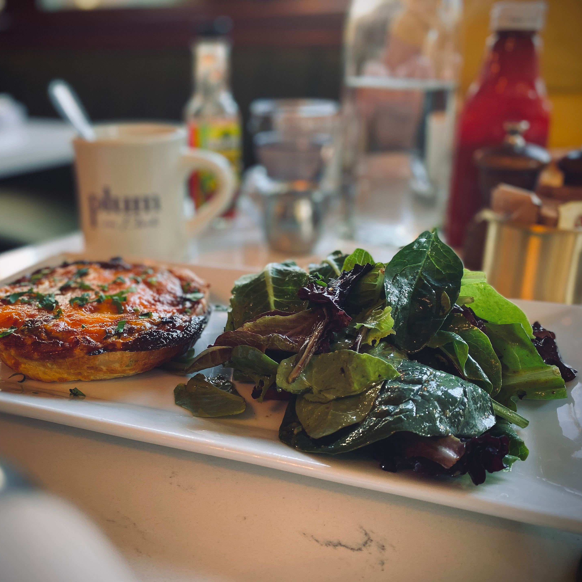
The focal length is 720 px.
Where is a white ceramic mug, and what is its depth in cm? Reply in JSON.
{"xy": [143, 191], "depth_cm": 47.6}
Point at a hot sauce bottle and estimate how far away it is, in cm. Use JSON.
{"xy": [213, 112], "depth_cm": 60.7}
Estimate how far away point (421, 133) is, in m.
0.584
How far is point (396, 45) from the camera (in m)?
0.582
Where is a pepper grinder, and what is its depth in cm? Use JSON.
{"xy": [503, 171], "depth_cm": 45.2}
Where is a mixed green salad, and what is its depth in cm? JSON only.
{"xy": [383, 362], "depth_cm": 29.5}
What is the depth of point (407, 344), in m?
0.318
